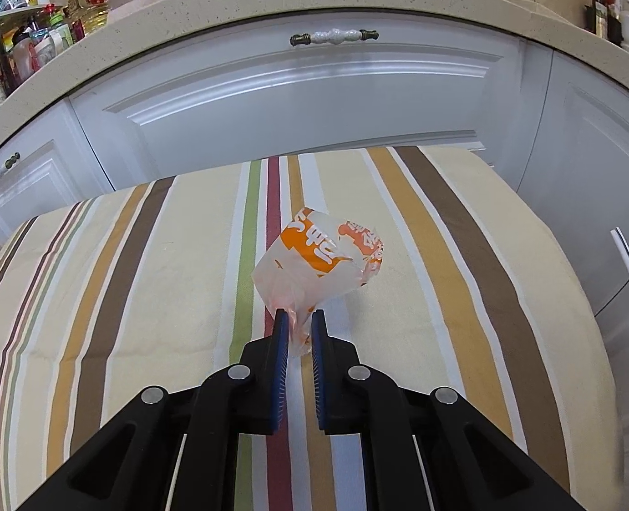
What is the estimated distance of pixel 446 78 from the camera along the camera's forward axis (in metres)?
0.366

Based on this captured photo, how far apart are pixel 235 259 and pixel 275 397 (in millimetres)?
145

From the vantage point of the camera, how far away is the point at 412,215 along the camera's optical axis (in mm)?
217

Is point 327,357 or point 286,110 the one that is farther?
point 286,110

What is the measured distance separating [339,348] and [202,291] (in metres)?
0.129

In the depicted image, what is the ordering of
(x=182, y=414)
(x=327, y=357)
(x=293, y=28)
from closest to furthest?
1. (x=182, y=414)
2. (x=327, y=357)
3. (x=293, y=28)

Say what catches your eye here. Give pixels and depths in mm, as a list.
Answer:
- orange-and-white plastic wrapper (323, 255): 111 mm
- striped tablecloth (154, 274): 201 mm

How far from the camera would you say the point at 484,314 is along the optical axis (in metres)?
0.153

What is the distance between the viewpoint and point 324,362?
0.279 feet

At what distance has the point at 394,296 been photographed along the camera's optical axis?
6.72 inches

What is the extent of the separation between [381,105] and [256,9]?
0.239 metres

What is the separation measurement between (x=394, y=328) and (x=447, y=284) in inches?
1.96

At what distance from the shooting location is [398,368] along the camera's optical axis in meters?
0.140

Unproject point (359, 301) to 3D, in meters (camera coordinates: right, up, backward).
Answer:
(0.028, -0.028, -0.171)

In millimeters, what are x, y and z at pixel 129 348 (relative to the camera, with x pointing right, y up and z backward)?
(-128, -66, -158)

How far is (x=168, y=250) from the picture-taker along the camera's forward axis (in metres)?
0.218

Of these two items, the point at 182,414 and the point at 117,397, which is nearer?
the point at 182,414

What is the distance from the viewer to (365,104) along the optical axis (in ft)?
1.255
